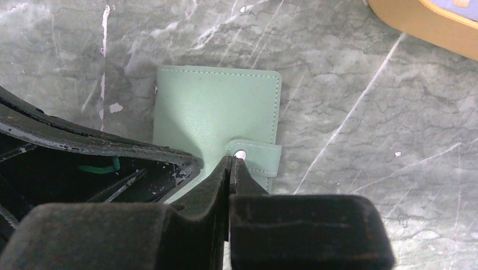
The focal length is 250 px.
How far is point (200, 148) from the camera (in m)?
0.16
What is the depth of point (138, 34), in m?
0.15
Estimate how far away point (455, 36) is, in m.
0.13
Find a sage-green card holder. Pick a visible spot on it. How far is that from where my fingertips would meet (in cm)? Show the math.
Where the fingertips would meet: at (233, 164), depth ≈ 14.9 cm
Sage-green card holder: at (216, 106), depth ≈ 15.7 cm
Forward = object depth - fingertip depth = 15.7 - 14.9 = 0.8 cm
Right of the fingertips ≈ -1.1 cm
Down from the fingertips ≈ -3.6 cm
Straight-line distance = sqrt(forward^2 + right^2 + down^2) = sqrt(0.8^2 + (-1.1)^2 + (-3.6)^2) = 3.8 cm
